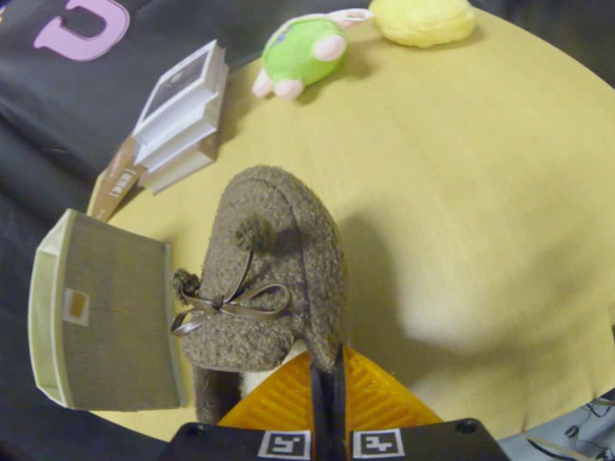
What's the distance to the green plush toy at column 299, row 51 from the camera position? Estimated at 0.324 m.
Give an estimate of the distance between the green plush toy at column 299, row 51 and the grey storage box at column 106, row 323. Just about 0.449 m.
Check: point column 455, row 70 nearer than 0.2 m to camera? Write 1 for yes and 0 for no. 0
What is the distance between the camera and the grey storage box at column 106, row 323? It's 0.259 m away.
Calculate the distance from the table at column 512, row 175 to point column 455, row 70. Around 0.197 m.
What depth does the camera see point column 211, row 215 at? That's 0.401 m.
The table at column 512, row 175 and point column 202, row 258: how much farther off is the second one? Estimated 0.148 m.
How far does point column 222, row 437 lie from the point of view of this shot? Roughly 0.063 m from the viewpoint.
